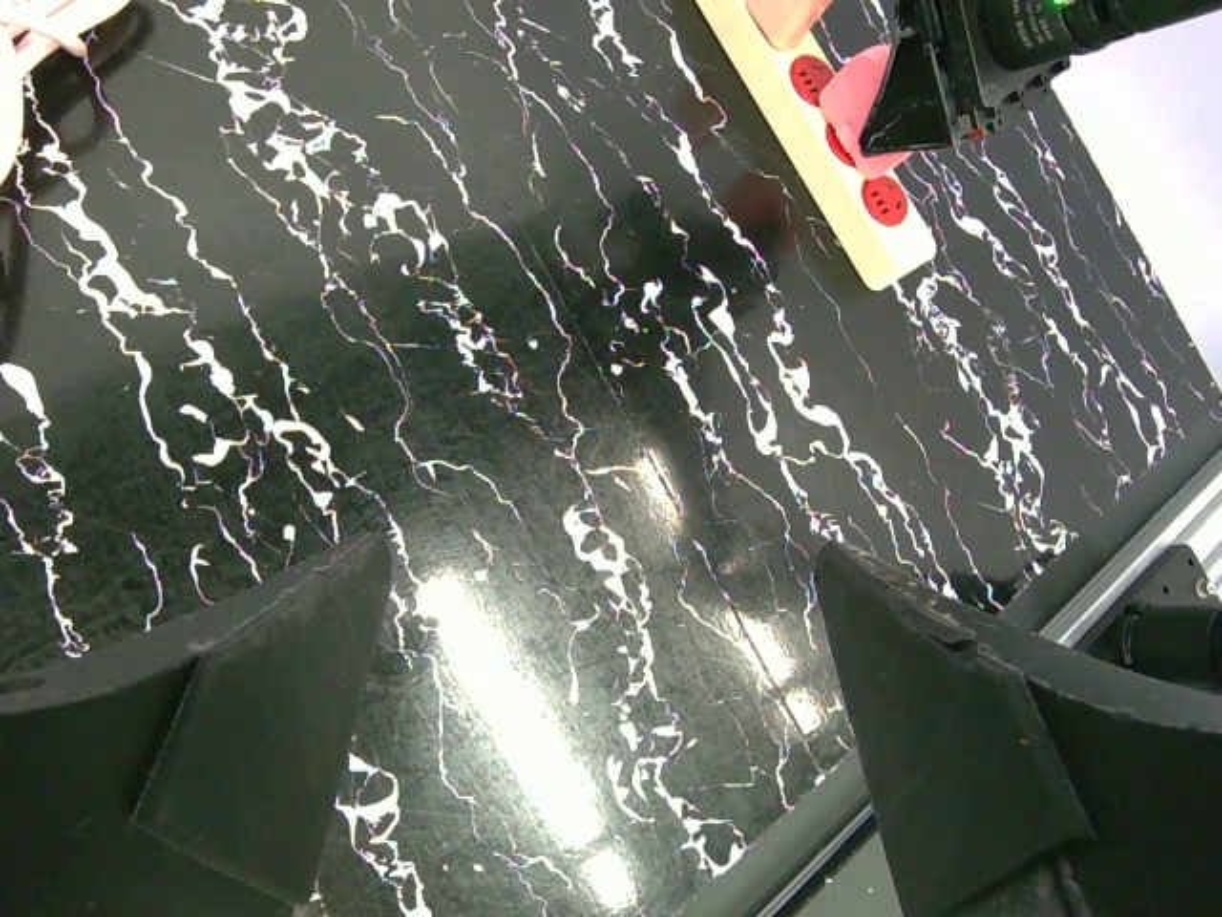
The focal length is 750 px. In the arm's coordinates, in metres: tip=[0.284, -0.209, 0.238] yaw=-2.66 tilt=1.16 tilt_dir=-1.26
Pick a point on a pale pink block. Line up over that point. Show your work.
Pale pink block: at (846, 100)
Going straight down, the gripper lands at: (428, 618)
Offset right in the picture ~ 0.217 m
Offset up in the picture ~ 0.316 m
Picture right, in the arm's axes = (cos(yaw), sin(yaw)) = (cos(-2.66), sin(-2.66)) = (-0.886, -0.463)
Picture up, in the arm's axes = (-sin(yaw), cos(yaw)) = (0.463, -0.886)
Move = offset right * picture right + offset up * picture up = 0.217 * (-0.886, -0.463) + 0.316 * (0.463, -0.886) = (-0.046, -0.380) m
Target = tip + move = (0.284, -0.209) + (-0.046, -0.380) = (0.238, -0.589) m
Length of the move = sqrt((-0.046)**2 + (-0.380)**2) = 0.383 m
Already lined up (within 0.02 m)? 0.383 >= 0.02, so no
